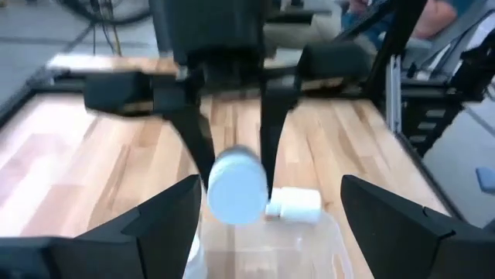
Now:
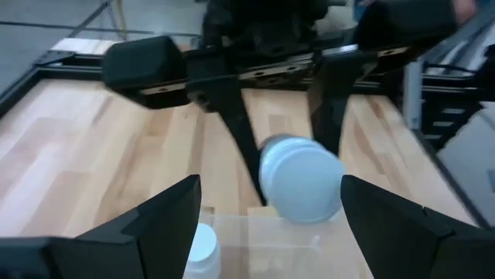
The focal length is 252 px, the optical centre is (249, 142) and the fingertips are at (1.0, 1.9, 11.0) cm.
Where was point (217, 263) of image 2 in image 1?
[202, 265]
